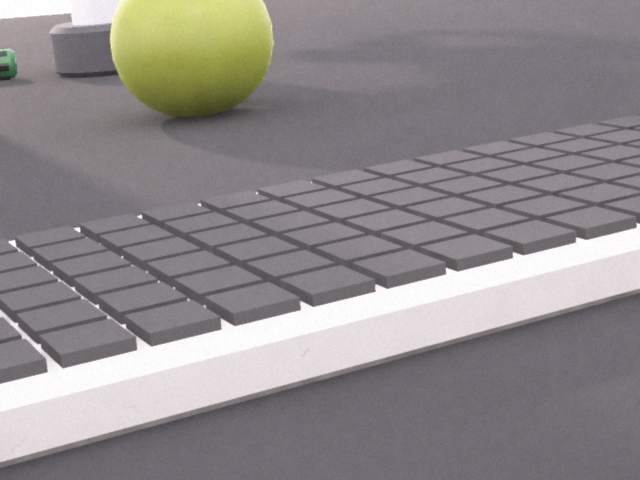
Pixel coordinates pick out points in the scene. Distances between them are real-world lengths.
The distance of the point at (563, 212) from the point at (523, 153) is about 78 mm.
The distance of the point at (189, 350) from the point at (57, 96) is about 562 mm.
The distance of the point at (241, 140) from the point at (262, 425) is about 335 mm.
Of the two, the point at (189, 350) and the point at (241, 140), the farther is the point at (241, 140).
